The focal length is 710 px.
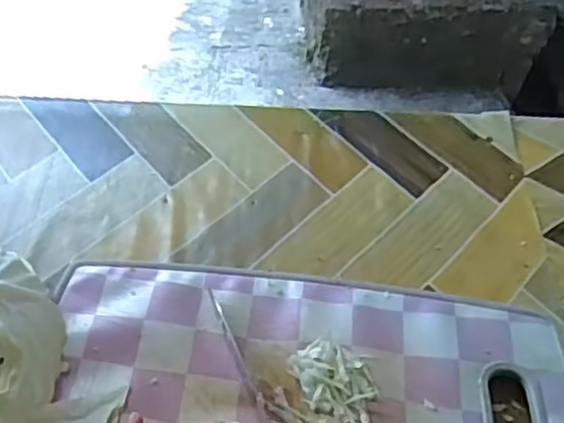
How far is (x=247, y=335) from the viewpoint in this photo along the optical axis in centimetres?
49.7

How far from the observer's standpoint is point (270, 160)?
24.81 inches

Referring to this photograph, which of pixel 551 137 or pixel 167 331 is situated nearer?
pixel 167 331

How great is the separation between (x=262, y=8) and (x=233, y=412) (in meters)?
2.349

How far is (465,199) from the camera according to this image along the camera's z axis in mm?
609

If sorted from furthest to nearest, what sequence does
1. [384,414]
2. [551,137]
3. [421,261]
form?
[551,137] > [421,261] > [384,414]

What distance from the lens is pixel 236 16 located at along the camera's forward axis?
2605mm

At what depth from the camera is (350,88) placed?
7.534 feet

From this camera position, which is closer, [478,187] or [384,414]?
[384,414]

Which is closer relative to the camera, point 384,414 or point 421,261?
point 384,414

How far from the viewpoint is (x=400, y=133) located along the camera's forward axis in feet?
2.186

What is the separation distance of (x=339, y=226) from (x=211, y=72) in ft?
6.191

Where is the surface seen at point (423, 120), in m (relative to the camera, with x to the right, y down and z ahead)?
(0.127, -0.082, 0.681)

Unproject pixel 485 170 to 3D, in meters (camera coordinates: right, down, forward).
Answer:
(0.171, -0.033, 0.636)

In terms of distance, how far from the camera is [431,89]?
2.319 meters

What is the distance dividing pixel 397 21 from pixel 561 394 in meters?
1.850

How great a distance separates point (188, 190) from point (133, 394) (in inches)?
8.00

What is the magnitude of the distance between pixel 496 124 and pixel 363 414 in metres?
0.334

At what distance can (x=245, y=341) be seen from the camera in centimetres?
49.0

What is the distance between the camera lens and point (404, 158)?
641 mm

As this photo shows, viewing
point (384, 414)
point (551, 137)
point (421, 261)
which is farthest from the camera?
point (551, 137)

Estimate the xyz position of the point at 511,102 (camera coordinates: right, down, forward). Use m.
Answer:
(0.727, -0.344, 2.422)

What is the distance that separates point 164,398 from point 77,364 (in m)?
0.064
